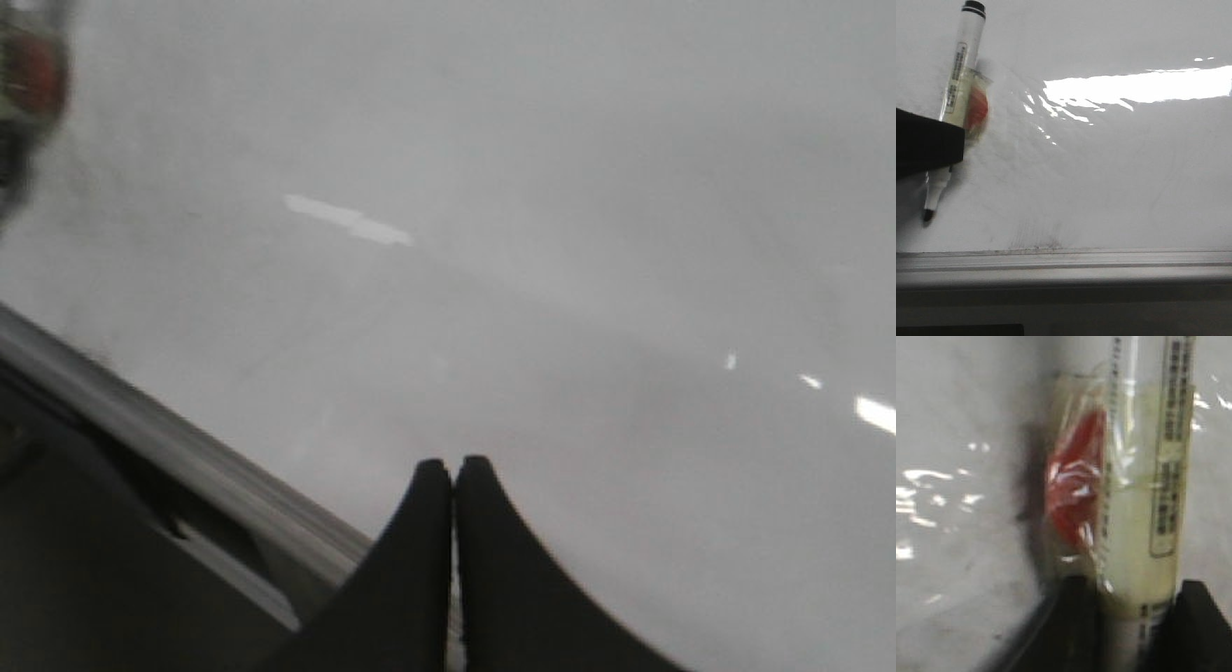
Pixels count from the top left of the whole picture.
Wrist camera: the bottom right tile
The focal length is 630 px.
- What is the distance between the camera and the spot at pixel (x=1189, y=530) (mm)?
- About 162 millimetres.
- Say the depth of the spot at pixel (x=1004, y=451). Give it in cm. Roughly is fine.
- About 13 centimetres.
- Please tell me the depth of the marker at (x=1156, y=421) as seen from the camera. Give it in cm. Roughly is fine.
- About 10 centimetres.
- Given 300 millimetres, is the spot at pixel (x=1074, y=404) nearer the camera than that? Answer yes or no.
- Yes.
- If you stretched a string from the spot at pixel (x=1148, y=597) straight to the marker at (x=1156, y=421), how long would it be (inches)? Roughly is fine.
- About 1 inch.
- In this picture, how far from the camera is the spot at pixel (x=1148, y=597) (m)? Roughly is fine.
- About 0.10 metres.
